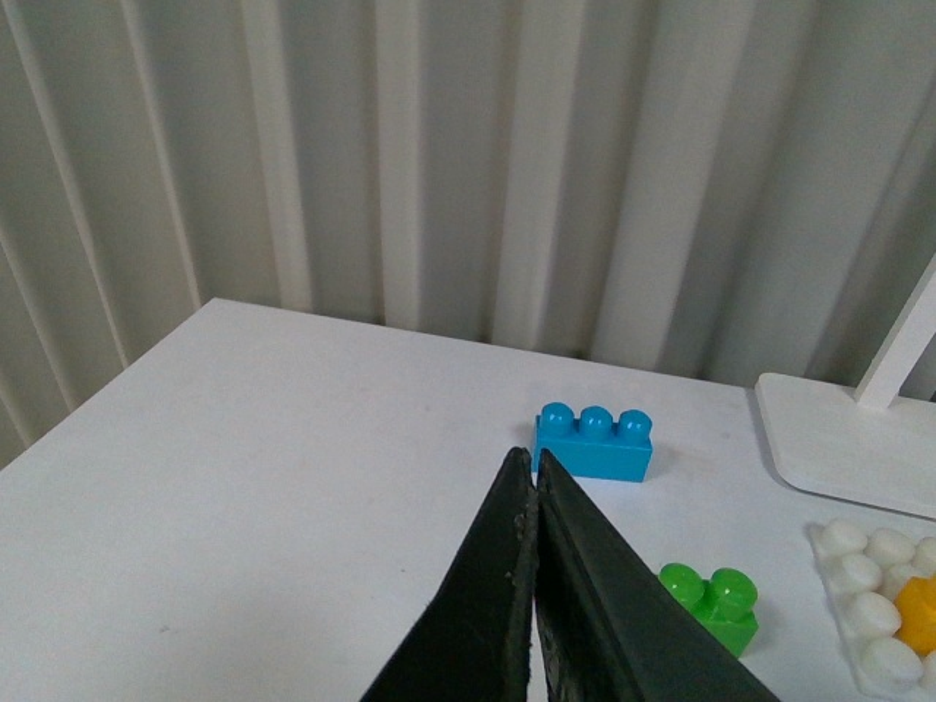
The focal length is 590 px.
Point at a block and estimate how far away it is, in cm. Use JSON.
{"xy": [595, 446], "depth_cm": 47.9}
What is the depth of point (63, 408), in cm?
104.0
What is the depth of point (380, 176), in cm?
64.7
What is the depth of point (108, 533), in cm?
43.2
